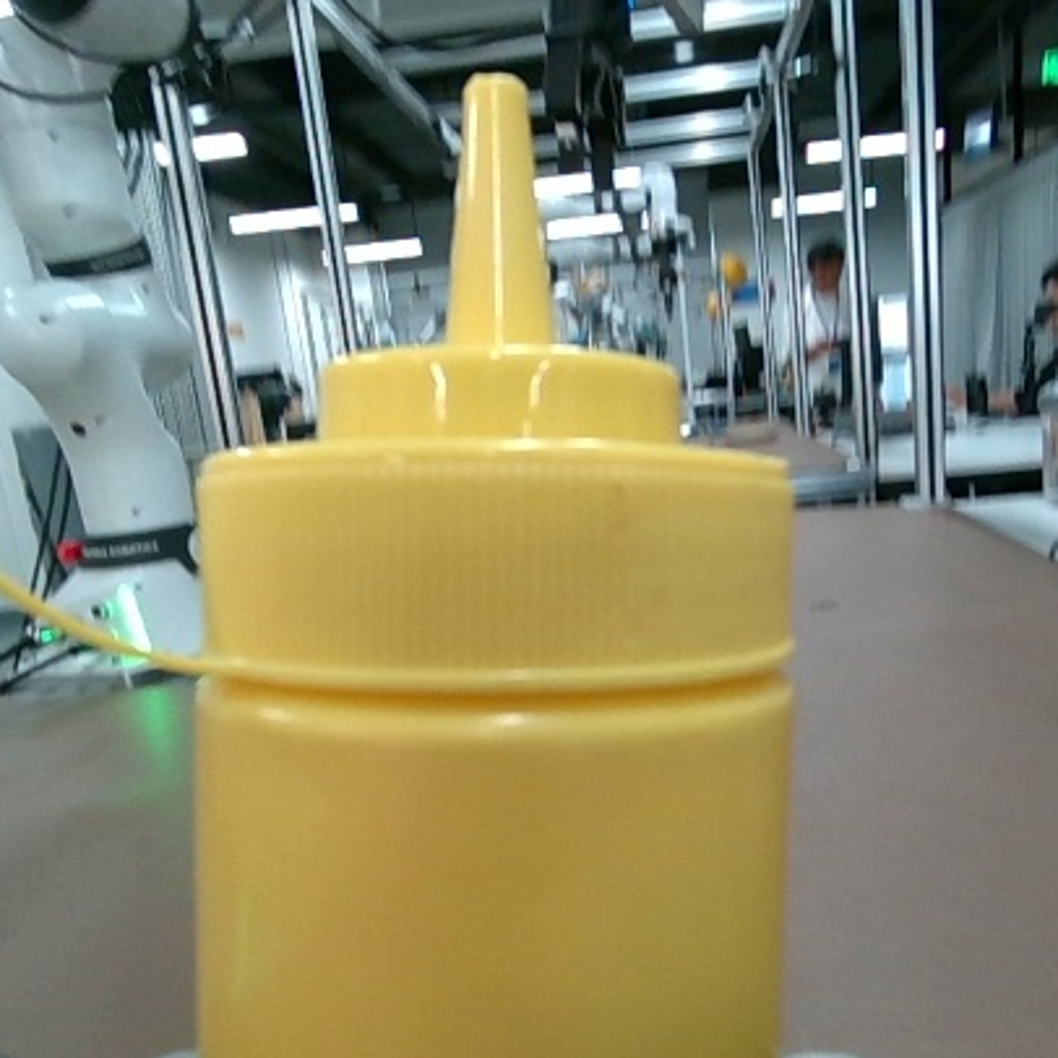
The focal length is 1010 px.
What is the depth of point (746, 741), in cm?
8.9
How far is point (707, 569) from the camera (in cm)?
8.6
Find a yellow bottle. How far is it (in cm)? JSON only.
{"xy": [493, 762], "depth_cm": 7.9}
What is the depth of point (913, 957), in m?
0.425
